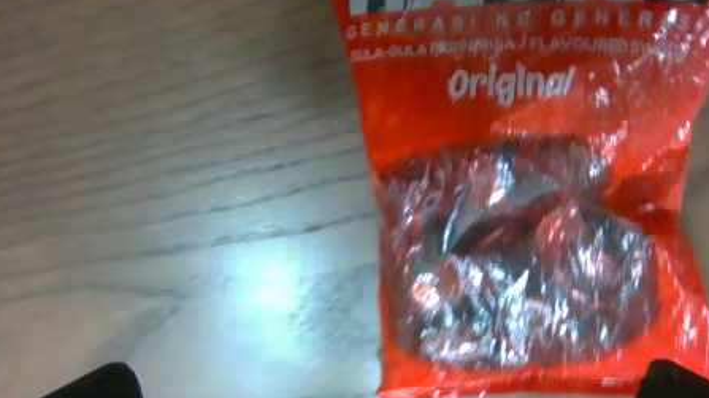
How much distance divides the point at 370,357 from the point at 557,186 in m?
0.096

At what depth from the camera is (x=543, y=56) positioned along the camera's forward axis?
0.404ft

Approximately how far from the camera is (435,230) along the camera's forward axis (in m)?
0.141

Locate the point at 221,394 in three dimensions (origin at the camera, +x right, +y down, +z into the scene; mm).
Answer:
(-51, 75, 198)

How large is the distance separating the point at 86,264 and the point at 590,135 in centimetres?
16.9

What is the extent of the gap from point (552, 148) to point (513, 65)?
0.024 meters

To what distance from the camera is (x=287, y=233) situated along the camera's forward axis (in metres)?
0.176

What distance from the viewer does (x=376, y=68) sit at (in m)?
0.135

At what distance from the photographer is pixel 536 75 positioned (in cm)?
12.4

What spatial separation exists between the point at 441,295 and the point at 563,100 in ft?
0.205

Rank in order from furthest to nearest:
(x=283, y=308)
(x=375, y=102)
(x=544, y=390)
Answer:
(x=283, y=308), (x=544, y=390), (x=375, y=102)

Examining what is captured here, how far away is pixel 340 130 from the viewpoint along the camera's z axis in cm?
16.4

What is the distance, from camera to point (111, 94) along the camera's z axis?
0.166 meters

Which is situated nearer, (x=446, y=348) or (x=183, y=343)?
(x=446, y=348)

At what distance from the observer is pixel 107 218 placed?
0.179 m

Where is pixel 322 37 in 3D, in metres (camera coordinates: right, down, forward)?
(-0.009, -0.048, 0.155)

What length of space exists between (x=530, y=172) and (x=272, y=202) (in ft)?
0.276

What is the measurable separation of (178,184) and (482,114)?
0.102 meters

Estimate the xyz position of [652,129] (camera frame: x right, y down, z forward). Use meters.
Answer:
(0.078, -0.018, 0.131)

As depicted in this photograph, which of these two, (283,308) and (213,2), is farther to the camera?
(283,308)

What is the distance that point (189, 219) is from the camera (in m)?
0.177

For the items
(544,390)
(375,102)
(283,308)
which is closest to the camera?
(375,102)

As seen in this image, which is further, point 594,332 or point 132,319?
point 132,319
